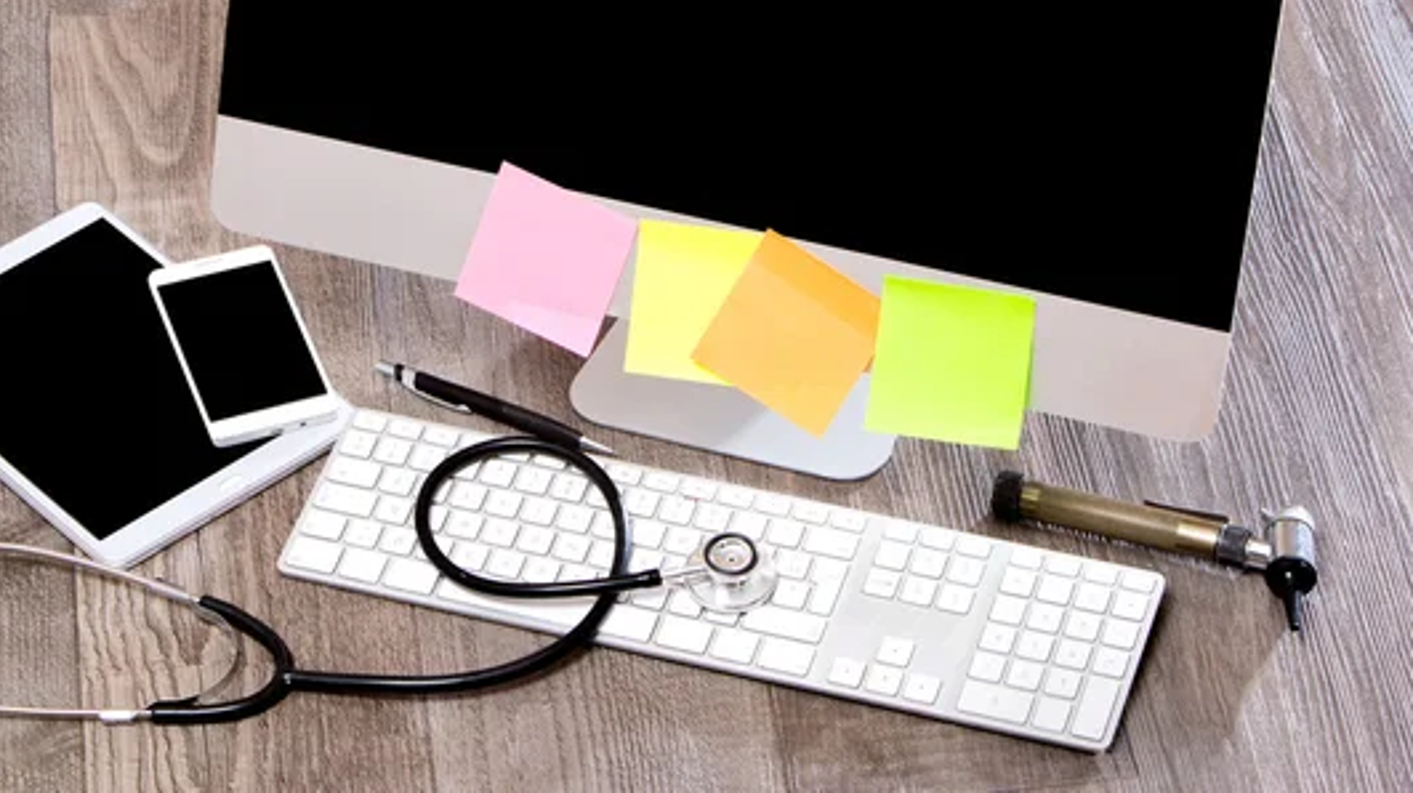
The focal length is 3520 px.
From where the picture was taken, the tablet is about 1.84 m away.
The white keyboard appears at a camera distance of 1.75 m.
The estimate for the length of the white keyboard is 0.42 m.
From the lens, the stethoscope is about 1.75 m away.
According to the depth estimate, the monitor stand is 1.85 m from the camera.
